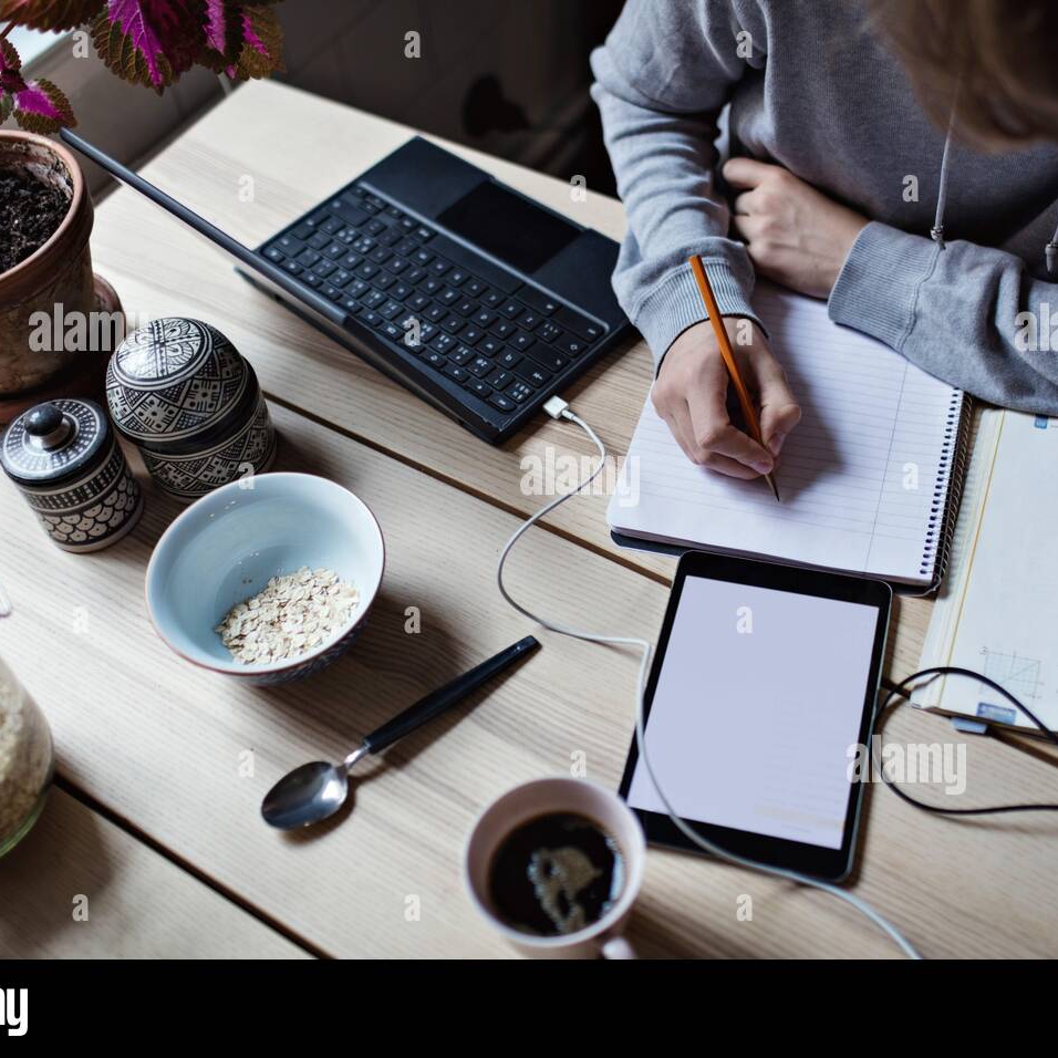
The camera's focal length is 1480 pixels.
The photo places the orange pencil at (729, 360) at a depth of 93.6 cm.
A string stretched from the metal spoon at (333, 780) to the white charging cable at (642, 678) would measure 18.9 cm.
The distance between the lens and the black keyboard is 103.5 cm.
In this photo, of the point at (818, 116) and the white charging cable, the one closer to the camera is the white charging cable.
